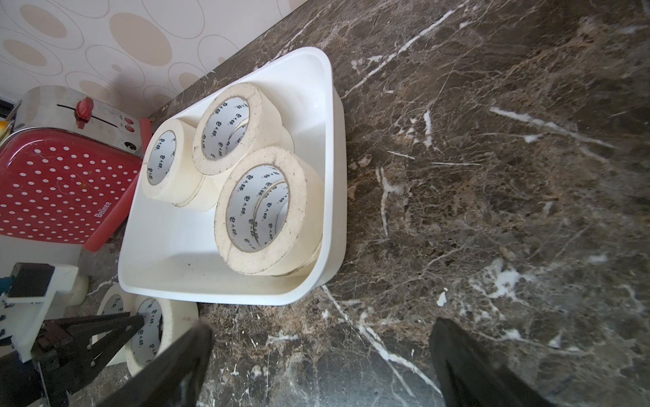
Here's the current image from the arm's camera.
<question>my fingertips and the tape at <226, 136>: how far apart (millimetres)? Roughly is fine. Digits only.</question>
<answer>299</answer>
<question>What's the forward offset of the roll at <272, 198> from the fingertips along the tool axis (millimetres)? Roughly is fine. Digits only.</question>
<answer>174</answer>
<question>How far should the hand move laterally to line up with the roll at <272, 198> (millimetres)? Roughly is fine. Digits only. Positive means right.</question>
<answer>-62</answer>
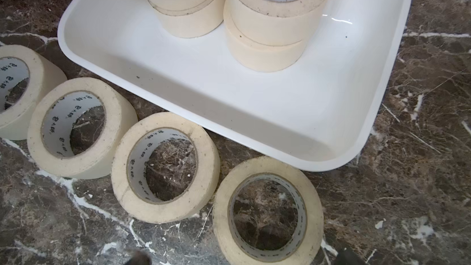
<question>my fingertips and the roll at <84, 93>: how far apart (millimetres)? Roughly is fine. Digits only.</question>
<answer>276</answer>
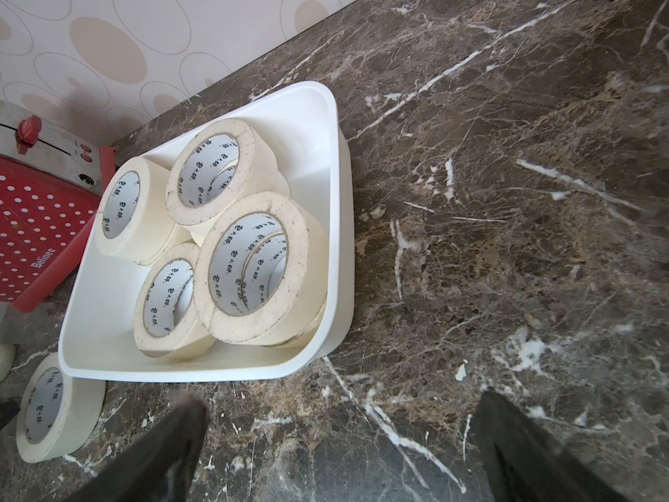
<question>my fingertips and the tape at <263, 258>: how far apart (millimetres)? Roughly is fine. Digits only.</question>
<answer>204</answer>
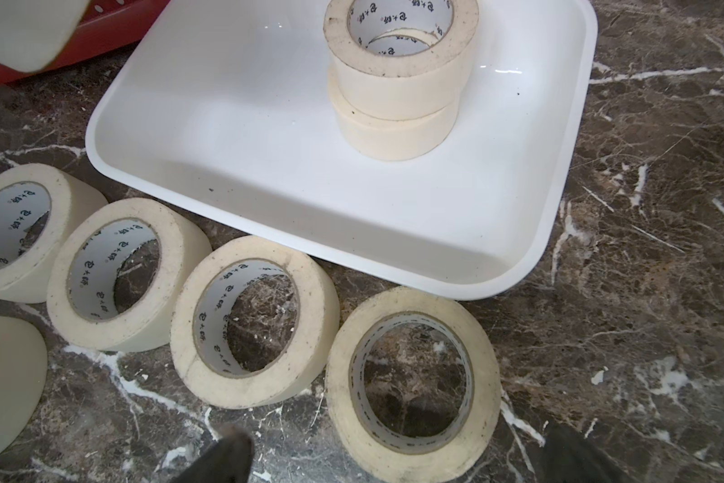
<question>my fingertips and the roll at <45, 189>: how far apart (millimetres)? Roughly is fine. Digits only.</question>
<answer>386</answer>
